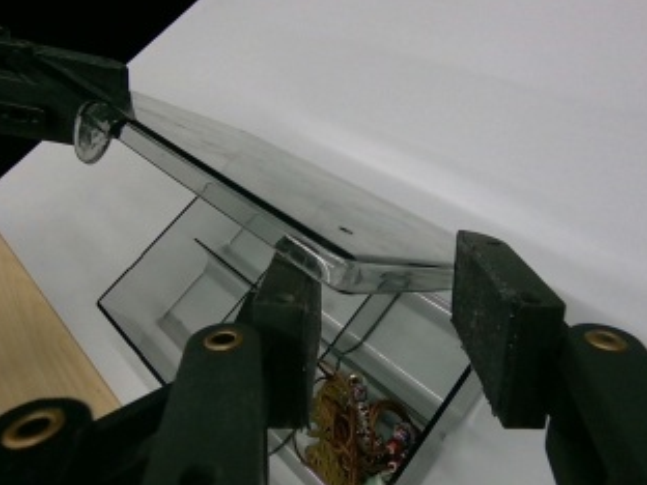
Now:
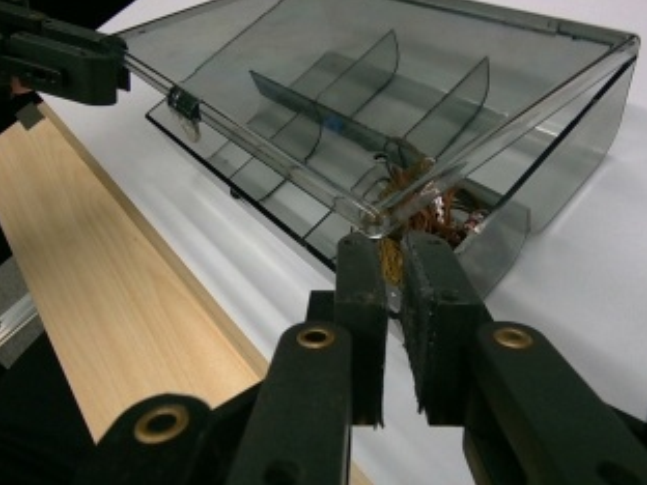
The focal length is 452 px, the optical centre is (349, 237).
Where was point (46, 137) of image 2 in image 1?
[1, 261]
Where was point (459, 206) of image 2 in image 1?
[384, 419]
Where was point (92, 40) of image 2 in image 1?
moved
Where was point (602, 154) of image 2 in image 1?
hidden
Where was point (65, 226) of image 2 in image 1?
[27, 372]
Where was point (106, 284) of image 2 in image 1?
hidden
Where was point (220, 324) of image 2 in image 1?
out of view
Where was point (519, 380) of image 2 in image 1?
on the gripper
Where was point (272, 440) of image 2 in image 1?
on the gripper
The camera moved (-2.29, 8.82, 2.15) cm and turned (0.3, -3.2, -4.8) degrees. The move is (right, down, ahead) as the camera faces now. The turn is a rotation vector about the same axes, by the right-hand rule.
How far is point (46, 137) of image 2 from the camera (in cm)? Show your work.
Match in image 1: (1, 261)
Lens distortion: small
Corrected for the turn = (1, 261) rotated by (-0.3, 3.2, 4.8) degrees = (39, 235)
Disparity in y = 235 - 137 = 98 px
Pixels from centre = 235 - 237 = -2 px
Depth = (focal length × move down - pixels from centre × move ahead) / disparity = (452 × 8.82 - (-2) × 2.15) / 98 = (3986.64 - (-4.3)) / 98 = 3990.94 / 98 = 40.7 cm
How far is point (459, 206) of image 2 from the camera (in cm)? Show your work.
Match in image 1: (384, 419)
Lens distortion: small
Corrected for the turn = (384, 419) rotated by (-0.3, 3.2, 4.8) degrees = (394, 426)
Disparity in y = 426 - 206 = 220 px
Pixels from centre = 426 - 237 = 189 px
Depth = (focal length × move down - pixels from centre × move ahead) / disparity = (452 × 8.82 - 189 × 2.15) / 220 = (3986.64 - 406.35) / 220 = 3580.29 / 220 = 16.3 cm
